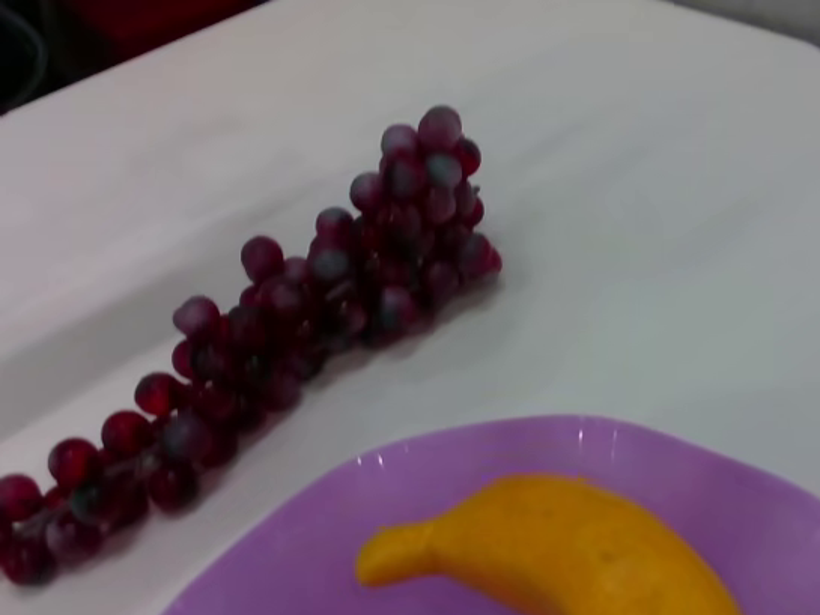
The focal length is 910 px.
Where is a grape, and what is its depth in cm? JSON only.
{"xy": [440, 128], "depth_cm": 41.6}
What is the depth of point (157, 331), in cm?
45.6
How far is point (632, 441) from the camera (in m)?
0.288
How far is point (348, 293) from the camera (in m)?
0.400
